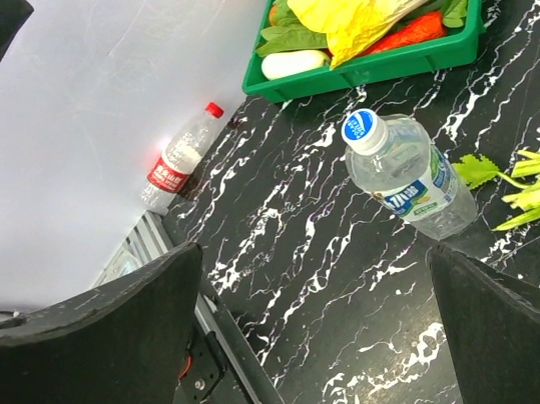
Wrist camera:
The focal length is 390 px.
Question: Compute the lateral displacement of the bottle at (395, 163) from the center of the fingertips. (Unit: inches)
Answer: Right by 2.3 in

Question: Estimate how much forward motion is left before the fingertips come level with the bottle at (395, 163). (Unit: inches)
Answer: 5.2 in

